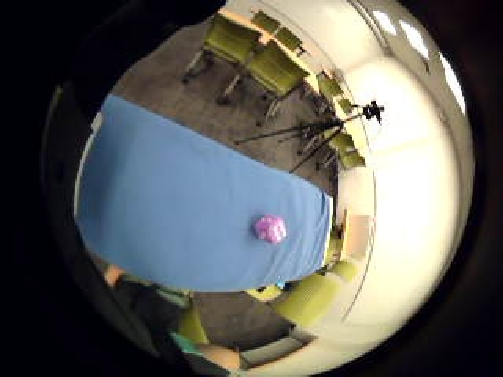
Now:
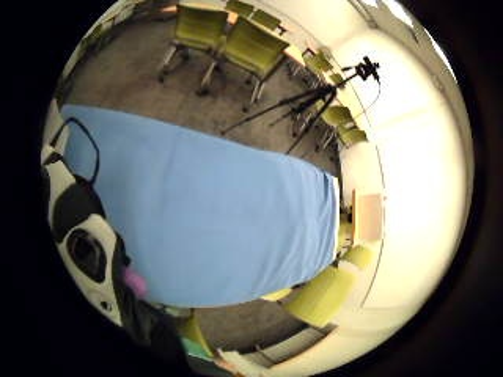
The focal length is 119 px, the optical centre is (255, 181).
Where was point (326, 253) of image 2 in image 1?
[316, 259]
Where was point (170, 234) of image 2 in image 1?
[214, 230]
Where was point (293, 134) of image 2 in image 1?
[297, 152]
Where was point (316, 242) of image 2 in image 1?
[310, 249]
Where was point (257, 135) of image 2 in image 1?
[266, 149]
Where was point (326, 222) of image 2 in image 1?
[318, 235]
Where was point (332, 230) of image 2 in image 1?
[323, 242]
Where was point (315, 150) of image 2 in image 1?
[315, 168]
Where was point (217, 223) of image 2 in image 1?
[247, 225]
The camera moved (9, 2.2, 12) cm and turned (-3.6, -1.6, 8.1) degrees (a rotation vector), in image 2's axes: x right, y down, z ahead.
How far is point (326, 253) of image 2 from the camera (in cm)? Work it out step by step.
In image 1: (316, 259)
Lens distortion: too large to triangulate
Estimated depth: about 44.2 cm
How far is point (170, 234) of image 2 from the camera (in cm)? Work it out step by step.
In image 1: (214, 230)
Lens distortion: too large to triangulate
Estimated depth: about 19.8 cm
